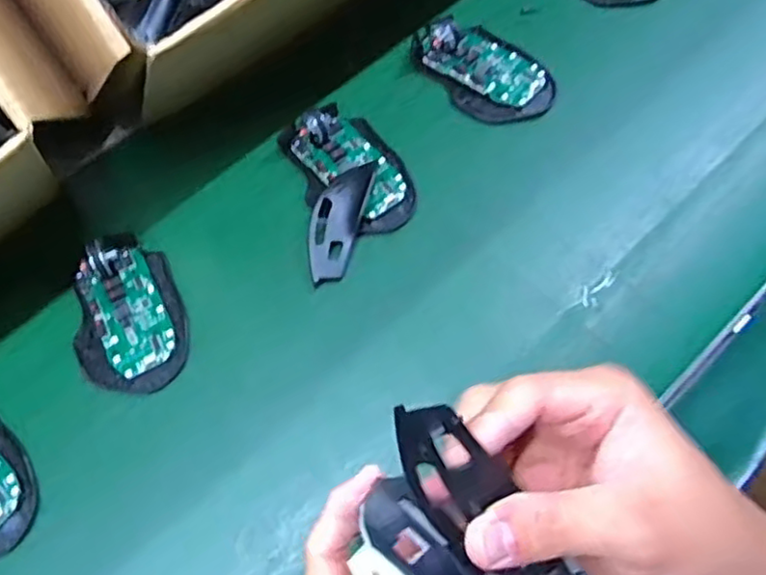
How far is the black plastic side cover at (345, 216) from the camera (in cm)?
44.9
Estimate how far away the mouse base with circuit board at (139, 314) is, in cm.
43.0
